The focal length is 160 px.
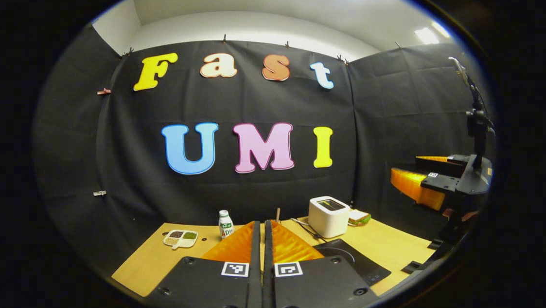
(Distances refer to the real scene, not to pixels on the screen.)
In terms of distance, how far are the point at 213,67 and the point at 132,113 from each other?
0.636 m

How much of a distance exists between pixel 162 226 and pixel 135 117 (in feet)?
2.529

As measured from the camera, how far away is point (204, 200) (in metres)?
0.807

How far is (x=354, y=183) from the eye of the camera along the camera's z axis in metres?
1.078

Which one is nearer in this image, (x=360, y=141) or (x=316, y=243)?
(x=316, y=243)

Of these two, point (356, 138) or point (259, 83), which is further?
point (356, 138)

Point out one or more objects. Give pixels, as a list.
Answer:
- cooktop [354, 260]
- thin brown stick [278, 214]

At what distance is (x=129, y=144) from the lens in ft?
2.078

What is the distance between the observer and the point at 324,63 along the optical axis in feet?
3.391

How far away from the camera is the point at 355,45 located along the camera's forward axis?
1150 millimetres

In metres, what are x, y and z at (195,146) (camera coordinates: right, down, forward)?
(-0.432, -0.043, 0.790)

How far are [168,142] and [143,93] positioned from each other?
1.468ft

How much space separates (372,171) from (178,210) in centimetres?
131.8

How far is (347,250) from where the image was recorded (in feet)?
1.297

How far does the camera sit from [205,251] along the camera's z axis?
0.503 m

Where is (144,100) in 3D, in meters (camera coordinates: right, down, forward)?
(-0.806, -0.381, 0.680)

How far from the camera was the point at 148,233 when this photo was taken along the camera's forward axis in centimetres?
65.0

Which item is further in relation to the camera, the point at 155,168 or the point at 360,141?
the point at 360,141
